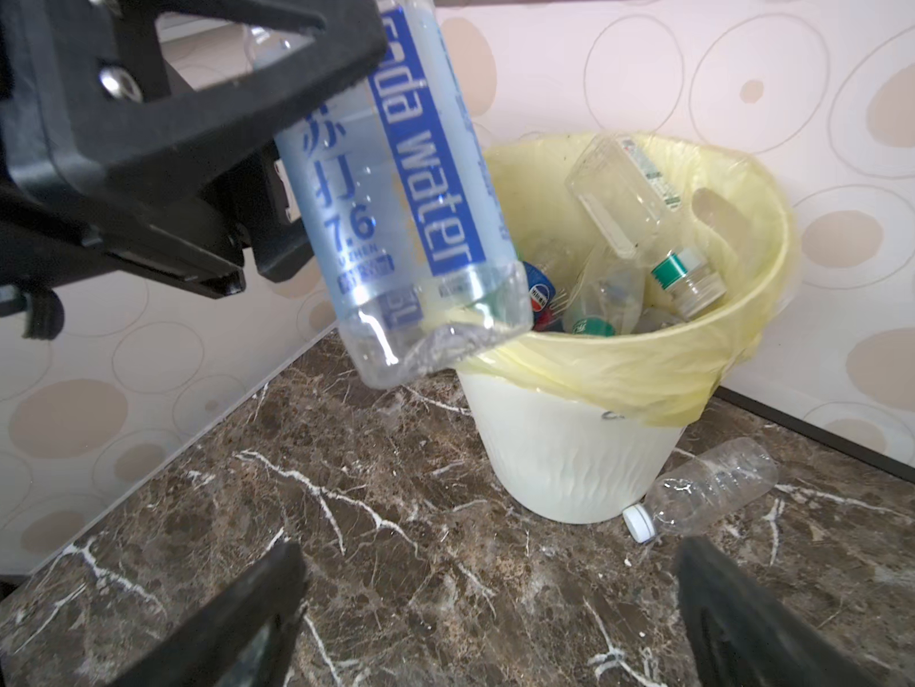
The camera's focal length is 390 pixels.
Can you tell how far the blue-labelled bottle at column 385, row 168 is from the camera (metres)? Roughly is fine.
0.11
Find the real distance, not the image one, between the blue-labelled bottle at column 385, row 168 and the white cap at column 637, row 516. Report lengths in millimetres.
402
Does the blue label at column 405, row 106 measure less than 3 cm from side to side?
yes
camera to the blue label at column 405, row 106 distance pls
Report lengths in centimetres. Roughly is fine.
11
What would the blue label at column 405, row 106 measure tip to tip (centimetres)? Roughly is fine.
6
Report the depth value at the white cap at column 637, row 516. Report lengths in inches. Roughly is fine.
16
